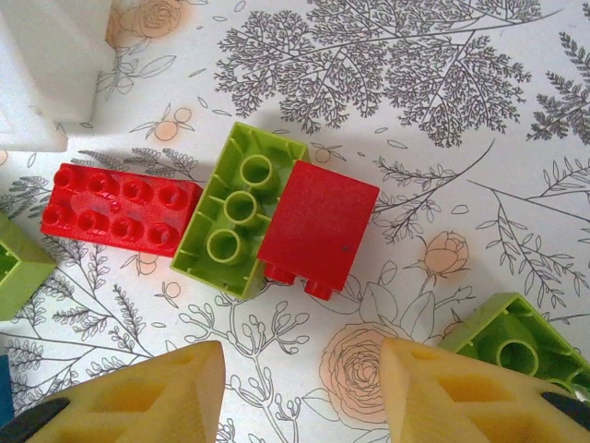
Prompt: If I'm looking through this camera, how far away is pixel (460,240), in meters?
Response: From the viewpoint of this photo, pixel (460,240) is 0.148 m away.

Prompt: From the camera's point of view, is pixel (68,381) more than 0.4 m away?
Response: No

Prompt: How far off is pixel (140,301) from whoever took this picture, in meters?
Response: The depth of pixel (140,301) is 0.158 m.

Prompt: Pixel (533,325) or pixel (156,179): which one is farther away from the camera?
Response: Measured from the camera, the farther of pixel (533,325) and pixel (156,179) is pixel (156,179).

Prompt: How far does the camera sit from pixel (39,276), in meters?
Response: From where the picture was taken, pixel (39,276) is about 0.156 m away.

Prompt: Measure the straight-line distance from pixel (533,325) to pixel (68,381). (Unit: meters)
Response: The straight-line distance between pixel (533,325) and pixel (68,381) is 0.187 m.

